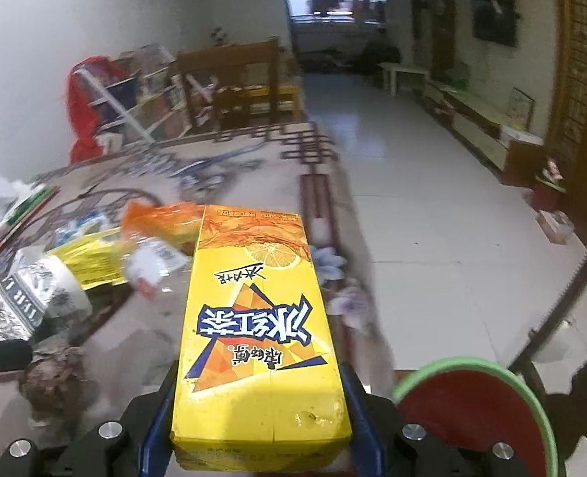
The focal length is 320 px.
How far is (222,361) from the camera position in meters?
0.10

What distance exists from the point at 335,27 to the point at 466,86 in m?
2.54

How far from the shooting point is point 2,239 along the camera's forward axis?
0.45m

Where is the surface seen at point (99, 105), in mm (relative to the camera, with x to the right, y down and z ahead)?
(-723, -553, 1007)

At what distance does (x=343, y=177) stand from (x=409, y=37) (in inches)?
187.17

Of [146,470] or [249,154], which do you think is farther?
[249,154]

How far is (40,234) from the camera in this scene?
469mm

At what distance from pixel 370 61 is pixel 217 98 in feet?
14.17

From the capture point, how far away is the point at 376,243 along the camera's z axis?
5.006 feet

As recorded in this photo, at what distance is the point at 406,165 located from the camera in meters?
2.23

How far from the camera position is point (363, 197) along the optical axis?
6.153 ft

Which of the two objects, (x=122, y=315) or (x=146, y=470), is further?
(x=122, y=315)

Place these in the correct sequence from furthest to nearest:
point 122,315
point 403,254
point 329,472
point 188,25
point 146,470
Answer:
point 188,25 → point 403,254 → point 122,315 → point 329,472 → point 146,470

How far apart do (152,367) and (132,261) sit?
0.338 ft

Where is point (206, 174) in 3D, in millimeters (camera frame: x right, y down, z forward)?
(-151, -117, 547)

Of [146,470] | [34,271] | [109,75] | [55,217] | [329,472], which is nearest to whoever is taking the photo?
[146,470]

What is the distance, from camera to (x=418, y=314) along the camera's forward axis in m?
1.18

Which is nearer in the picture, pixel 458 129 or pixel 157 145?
pixel 157 145

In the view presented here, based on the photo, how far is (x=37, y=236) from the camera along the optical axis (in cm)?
46.1

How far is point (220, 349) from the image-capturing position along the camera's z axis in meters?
0.10

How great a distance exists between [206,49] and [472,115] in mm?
2321

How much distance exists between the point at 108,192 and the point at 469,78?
11.909ft

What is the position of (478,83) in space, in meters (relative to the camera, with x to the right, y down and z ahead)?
(1.932, -1.680, 2.665)
